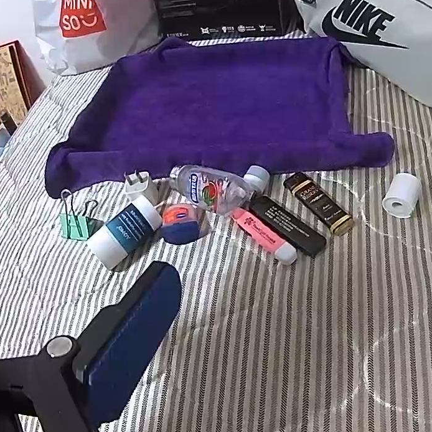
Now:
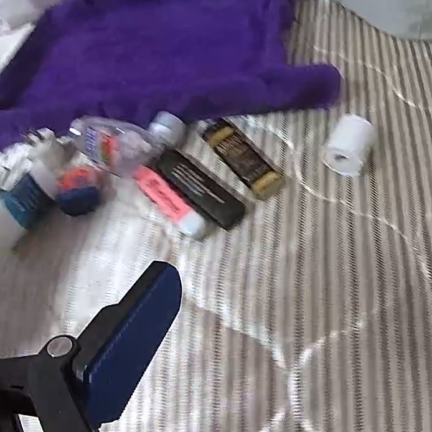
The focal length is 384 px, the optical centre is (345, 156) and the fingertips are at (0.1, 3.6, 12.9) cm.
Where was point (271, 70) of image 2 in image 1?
[340, 137]
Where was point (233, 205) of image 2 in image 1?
[316, 239]
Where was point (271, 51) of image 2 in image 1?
[337, 120]
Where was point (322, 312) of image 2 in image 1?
[386, 314]
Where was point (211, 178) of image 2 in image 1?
[297, 218]
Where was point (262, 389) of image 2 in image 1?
[342, 372]
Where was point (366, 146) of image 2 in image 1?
[415, 196]
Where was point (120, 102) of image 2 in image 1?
[213, 154]
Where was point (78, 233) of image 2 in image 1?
[182, 258]
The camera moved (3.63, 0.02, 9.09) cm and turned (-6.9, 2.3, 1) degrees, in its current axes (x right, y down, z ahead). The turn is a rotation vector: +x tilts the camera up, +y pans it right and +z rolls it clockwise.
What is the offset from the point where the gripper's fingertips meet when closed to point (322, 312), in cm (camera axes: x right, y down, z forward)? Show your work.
Same point in image 1: (386, 314)
Lens distortion: too large to triangulate
Estimated depth ≈ 20.7 cm
Right of the camera ≈ -1.3 cm
Down from the camera ≈ 8.9 cm
Offset = (right, down, depth) - fingertips = (-1.3, 8.9, 20.7) - (0.1, 3.6, 12.9) = (-1.4, 5.3, 7.8) cm
Between the fingers? no
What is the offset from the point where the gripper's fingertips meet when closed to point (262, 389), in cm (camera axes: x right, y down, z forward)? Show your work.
Same point in image 1: (342, 372)
Lens distortion: too large to triangulate
Estimated depth ≈ 17.9 cm
Right of the camera ≈ -4.6 cm
Down from the camera ≈ 12.8 cm
Offset = (right, down, depth) - fingertips = (-4.6, 12.8, 17.9) - (0.1, 3.6, 12.9) = (-4.7, 9.2, 5.0) cm
Between the fingers? no
